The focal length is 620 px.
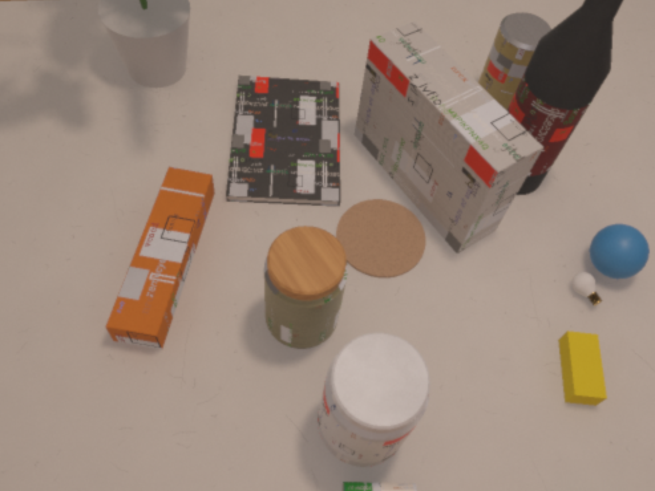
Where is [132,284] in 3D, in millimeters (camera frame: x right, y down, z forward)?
(-187, 38, 604)

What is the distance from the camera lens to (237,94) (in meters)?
0.772

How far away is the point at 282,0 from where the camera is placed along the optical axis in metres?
0.887

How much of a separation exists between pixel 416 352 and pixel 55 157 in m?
0.479

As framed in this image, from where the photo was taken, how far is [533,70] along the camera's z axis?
0.608 meters

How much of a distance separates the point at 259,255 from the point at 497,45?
0.377 m

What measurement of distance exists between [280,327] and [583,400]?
30.7 cm

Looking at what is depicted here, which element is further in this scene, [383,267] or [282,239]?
[383,267]

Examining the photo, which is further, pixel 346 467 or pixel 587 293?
pixel 587 293

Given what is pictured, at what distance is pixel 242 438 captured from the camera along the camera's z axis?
572mm

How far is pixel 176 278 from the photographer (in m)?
0.611

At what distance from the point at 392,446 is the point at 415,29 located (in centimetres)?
42.2

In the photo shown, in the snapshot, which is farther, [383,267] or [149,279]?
[383,267]

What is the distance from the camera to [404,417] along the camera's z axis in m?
0.464

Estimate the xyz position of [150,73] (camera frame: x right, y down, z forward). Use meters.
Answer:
(-0.213, -0.208, 0.756)

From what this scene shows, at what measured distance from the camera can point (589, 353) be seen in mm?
612

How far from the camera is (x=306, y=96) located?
78.1cm
